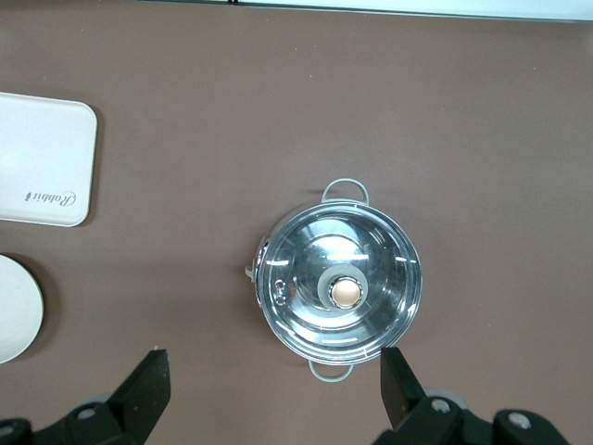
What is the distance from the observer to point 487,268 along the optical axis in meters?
0.664

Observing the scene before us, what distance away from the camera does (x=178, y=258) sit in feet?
2.125

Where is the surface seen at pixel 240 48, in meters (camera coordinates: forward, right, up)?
(0.641, -0.105, 0.315)

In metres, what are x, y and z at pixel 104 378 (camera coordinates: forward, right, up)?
(0.649, -0.356, -0.283)

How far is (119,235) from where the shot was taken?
64.4 centimetres

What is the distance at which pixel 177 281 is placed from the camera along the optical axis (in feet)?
2.128

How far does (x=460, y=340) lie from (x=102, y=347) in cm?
66.1

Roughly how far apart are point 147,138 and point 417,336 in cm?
61.1

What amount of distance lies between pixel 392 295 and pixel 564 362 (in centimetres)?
39.8

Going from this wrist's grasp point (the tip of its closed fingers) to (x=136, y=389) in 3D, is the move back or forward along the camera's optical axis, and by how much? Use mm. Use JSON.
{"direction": "back", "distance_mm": 45}

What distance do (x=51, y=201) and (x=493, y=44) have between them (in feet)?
2.793

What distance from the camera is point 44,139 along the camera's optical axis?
0.633 metres

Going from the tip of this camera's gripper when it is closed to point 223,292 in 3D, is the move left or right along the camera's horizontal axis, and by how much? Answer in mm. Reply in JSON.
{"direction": "left", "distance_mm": 126}

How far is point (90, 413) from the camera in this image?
0.102 metres

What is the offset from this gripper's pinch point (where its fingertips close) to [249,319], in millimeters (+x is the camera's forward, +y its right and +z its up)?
(490, -79, -114)

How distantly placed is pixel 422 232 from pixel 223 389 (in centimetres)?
46.6

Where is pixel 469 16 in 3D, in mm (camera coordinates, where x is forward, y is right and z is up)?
(651, 313, 381)

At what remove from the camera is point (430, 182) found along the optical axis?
657mm

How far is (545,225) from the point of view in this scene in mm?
665

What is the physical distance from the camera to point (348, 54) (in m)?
0.647

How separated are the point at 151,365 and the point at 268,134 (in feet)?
1.826

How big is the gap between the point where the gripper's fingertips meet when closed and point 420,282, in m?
0.419
